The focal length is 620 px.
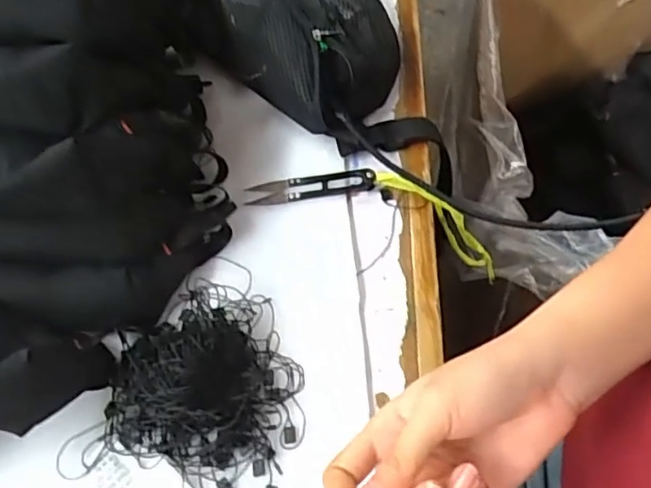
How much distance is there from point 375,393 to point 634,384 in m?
0.156

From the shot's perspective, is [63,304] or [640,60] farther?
[640,60]

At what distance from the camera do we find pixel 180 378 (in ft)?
1.249

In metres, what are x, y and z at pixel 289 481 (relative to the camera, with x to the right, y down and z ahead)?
(-0.021, 0.142, 0.371)

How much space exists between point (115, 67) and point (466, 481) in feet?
1.097

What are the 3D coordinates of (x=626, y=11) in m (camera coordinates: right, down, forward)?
(0.461, -0.356, 0.937)

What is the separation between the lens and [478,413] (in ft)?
0.924

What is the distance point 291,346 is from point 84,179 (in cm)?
17.1

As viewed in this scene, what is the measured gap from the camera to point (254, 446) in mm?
387

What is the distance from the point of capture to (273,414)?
0.397m

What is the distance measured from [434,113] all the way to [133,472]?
1.053 meters

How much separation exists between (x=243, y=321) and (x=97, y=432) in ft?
0.385

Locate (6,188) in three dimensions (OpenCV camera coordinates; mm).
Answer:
(-198, -35, 392)

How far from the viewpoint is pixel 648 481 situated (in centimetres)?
28.5

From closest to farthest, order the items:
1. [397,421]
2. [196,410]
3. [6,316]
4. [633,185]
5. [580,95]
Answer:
[397,421] → [196,410] → [6,316] → [633,185] → [580,95]

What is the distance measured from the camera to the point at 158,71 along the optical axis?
1.491 feet

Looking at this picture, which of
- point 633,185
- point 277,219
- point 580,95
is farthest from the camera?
point 580,95

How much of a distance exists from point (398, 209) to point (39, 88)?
0.844 feet

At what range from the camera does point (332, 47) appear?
49.2 cm

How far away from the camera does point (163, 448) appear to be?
39.1cm

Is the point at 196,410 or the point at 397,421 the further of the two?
the point at 196,410

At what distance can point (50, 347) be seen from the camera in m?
0.387

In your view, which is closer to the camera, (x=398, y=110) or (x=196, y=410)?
(x=196, y=410)
